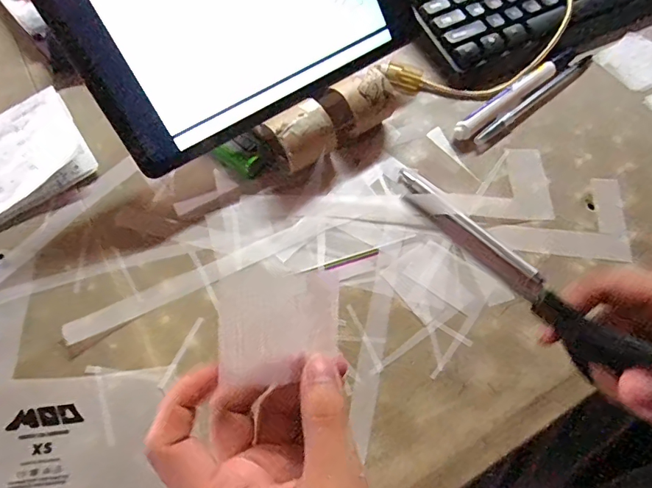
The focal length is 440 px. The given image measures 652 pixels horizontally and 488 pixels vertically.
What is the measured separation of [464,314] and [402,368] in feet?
0.188

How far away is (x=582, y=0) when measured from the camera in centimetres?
41.2

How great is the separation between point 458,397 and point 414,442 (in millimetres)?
40

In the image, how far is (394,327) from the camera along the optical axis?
30.1 centimetres

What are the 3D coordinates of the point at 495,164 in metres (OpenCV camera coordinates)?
(0.138, -0.064, 0.361)

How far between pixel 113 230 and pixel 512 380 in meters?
0.296

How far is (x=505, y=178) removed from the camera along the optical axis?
0.353 metres

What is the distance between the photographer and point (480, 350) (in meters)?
0.292

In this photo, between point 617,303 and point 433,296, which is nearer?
point 617,303

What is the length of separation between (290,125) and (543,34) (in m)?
0.254

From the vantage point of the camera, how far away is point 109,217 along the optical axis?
0.334 m

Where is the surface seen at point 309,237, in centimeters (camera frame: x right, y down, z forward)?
(-1.2, -0.5, 32.9)

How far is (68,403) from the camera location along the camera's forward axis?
0.908 feet

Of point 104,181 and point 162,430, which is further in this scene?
point 104,181

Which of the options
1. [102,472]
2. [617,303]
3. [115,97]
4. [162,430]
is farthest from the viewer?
[115,97]

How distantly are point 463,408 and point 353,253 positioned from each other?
0.412ft

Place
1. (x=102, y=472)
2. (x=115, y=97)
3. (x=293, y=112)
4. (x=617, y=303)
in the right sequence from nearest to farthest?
1. (x=617, y=303)
2. (x=102, y=472)
3. (x=115, y=97)
4. (x=293, y=112)

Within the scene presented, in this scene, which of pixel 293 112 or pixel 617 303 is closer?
pixel 617 303

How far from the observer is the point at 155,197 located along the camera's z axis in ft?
1.117

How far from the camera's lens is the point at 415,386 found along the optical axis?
28.4 cm

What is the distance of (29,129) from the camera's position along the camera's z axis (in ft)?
1.162

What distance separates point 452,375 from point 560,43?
1.068 feet

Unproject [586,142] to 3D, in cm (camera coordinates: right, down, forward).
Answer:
(21.7, -8.5, 37.1)
